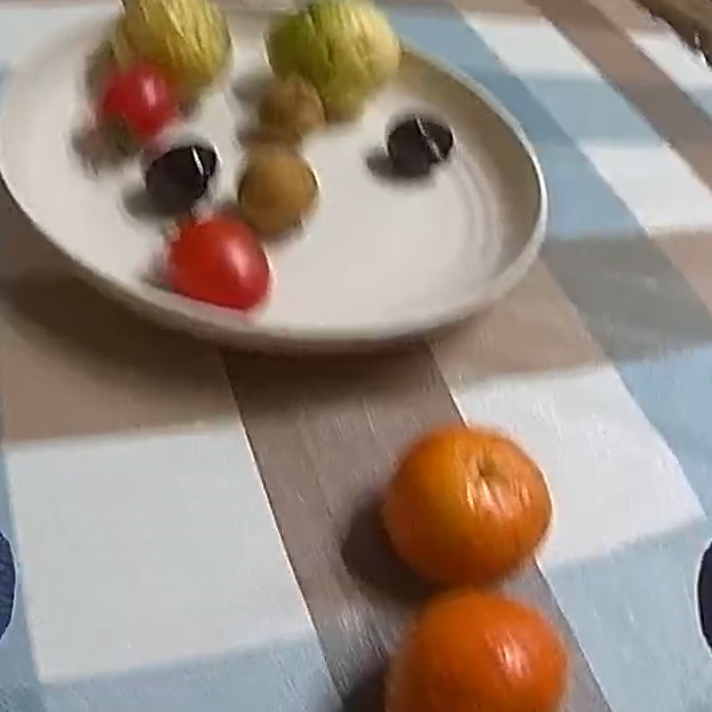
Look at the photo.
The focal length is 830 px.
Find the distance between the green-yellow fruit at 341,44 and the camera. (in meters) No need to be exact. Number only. 0.31
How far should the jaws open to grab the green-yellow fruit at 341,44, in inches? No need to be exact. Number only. 2
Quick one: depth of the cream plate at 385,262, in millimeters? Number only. 285
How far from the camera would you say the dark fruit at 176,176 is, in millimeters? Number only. 265
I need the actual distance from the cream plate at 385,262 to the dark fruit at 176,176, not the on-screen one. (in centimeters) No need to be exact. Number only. 8
